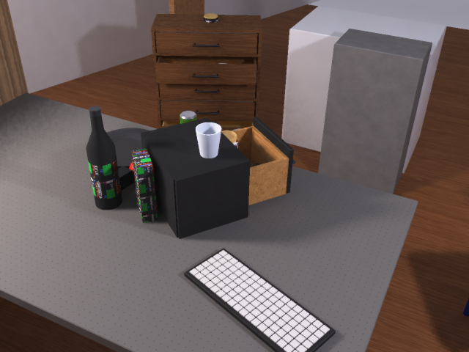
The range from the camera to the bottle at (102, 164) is 1.41 m.
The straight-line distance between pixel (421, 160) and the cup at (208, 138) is 2.28 m.
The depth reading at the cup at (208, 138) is 1.34 m.
